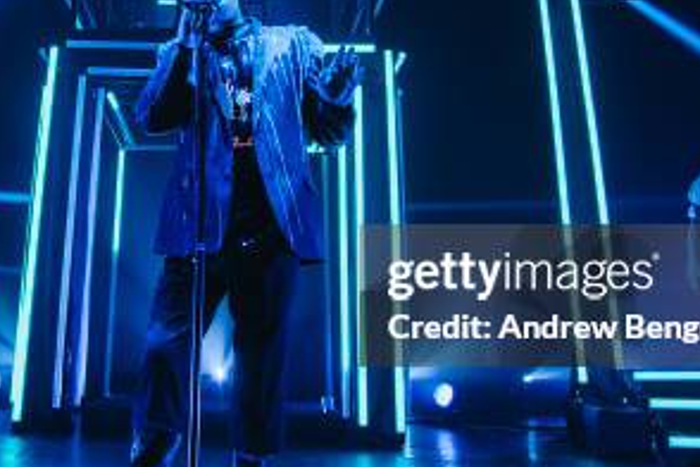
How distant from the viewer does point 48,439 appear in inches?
160

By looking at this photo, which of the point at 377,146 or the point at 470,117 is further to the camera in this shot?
the point at 470,117

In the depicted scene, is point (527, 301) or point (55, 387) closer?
point (55, 387)

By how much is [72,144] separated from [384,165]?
2.19 m

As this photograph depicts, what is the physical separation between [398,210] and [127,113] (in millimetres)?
2366

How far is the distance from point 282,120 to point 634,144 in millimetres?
6078

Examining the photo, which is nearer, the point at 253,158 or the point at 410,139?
the point at 253,158

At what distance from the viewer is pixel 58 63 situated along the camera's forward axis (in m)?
4.42

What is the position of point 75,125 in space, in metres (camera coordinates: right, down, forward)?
(-1.94, -0.75, 4.45)

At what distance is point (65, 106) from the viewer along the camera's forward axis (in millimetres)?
4427

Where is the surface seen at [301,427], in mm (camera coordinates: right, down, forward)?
(-347, 1214, 4533)

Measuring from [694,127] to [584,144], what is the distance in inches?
103

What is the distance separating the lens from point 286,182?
81.3 inches

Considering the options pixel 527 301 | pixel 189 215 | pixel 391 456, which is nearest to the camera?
pixel 189 215

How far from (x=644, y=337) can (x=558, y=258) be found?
38.8 inches

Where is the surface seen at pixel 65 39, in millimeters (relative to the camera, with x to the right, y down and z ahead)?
(-2045, -1387, 4438)

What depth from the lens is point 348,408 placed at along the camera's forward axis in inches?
182

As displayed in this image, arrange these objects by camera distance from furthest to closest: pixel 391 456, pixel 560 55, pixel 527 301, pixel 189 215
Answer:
pixel 527 301 → pixel 560 55 → pixel 391 456 → pixel 189 215

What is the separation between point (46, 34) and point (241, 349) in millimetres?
5637

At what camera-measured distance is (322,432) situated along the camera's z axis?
179 inches

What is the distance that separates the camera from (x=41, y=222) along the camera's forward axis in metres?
4.27

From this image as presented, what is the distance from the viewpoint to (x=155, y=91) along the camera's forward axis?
79.5 inches

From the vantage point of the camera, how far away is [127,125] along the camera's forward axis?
549 centimetres
